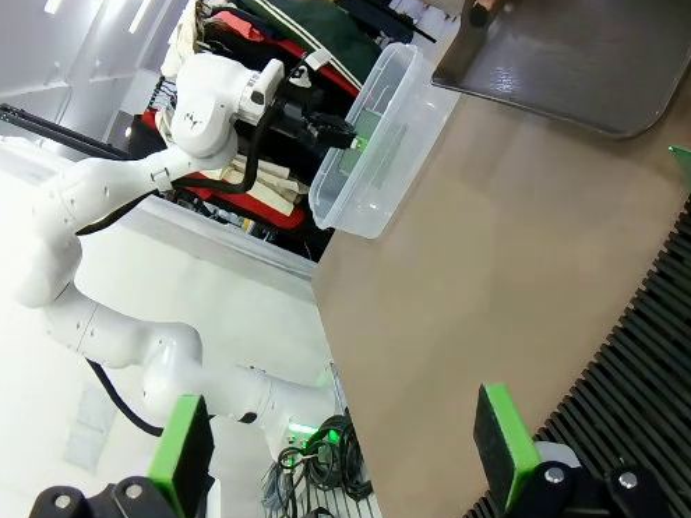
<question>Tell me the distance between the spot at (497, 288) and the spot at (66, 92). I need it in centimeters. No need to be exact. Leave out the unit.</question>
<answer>420</answer>
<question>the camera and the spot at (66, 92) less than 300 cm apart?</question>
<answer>no</answer>
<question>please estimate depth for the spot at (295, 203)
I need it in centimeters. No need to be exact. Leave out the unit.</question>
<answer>210</answer>
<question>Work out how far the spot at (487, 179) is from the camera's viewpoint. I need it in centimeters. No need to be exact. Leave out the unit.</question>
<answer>60</answer>
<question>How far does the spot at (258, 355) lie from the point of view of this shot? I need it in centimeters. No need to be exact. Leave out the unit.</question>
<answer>208</answer>
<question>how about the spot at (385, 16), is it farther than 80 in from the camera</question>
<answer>yes</answer>
